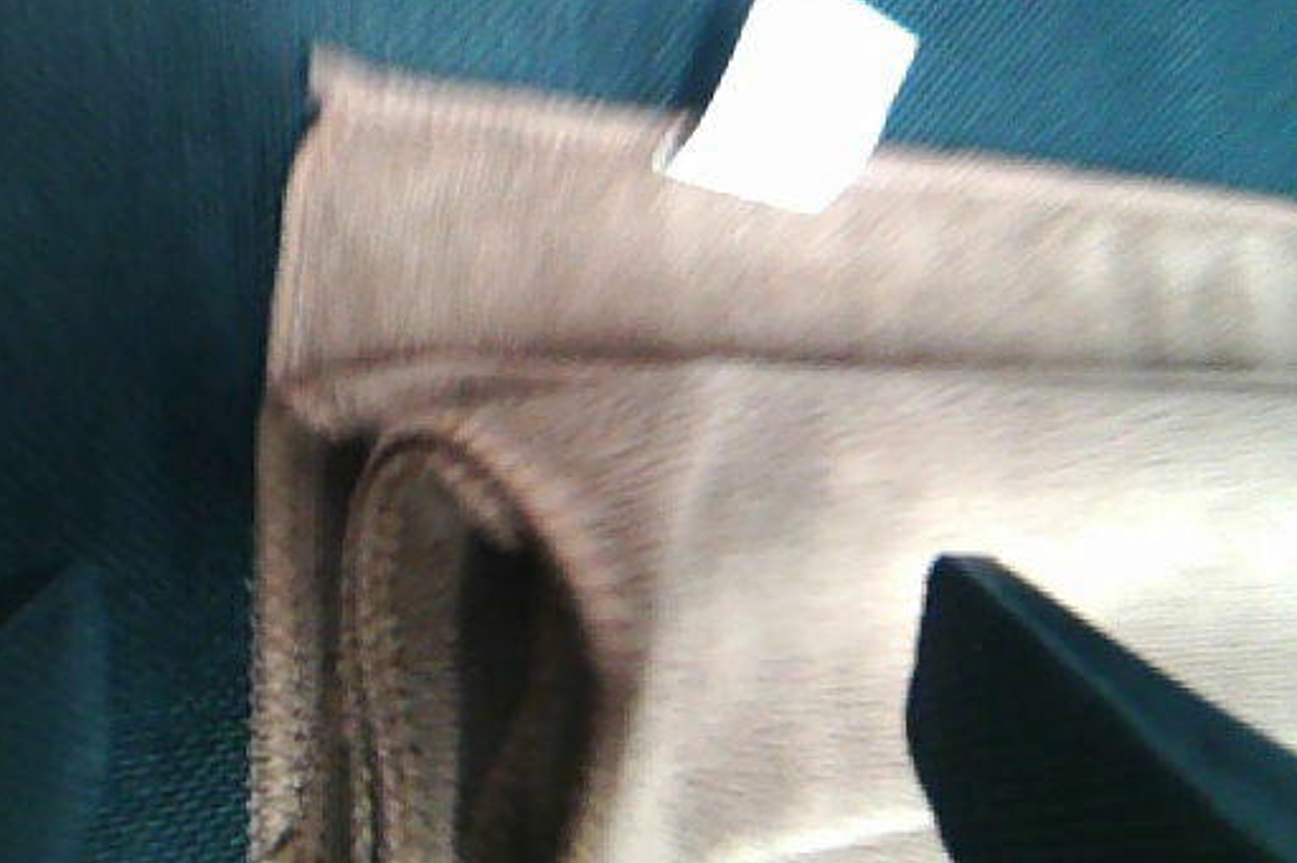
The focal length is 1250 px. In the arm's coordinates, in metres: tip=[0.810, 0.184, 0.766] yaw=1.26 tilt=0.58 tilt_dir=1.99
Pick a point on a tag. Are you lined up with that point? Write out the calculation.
Tag: at (793, 87)
Going straight down, the gripper lands at: (370, 578)
Offset right in the image ≈ 0.067 m
Offset up in the image ≈ 0.069 m
Image right, in the arm's axes = (cos(yaw), sin(yaw)) = (cos(1.26), sin(1.26)) = (0.306, 0.952)
Image up, in the arm's axes = (-sin(yaw), cos(yaw)) = (-0.952, 0.306)
Move = offset right × image right + offset up × image up = 0.067 × (0.306, 0.952) + 0.069 × (-0.952, 0.306) = (-0.045, 0.085) m
Target = tip + move = (0.810, 0.184) + (-0.045, 0.085) = (0.765, 0.269) m
Length of the move = √((-0.045)² + 0.085²) = 0.096 m
Lined up (within 0.02 m)? 0.096 ≥ 0.02, so no
